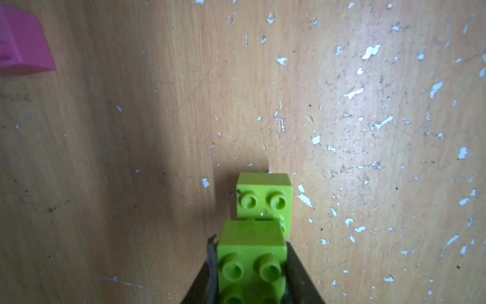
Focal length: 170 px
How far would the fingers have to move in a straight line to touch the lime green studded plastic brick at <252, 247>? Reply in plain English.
approx 2.9cm
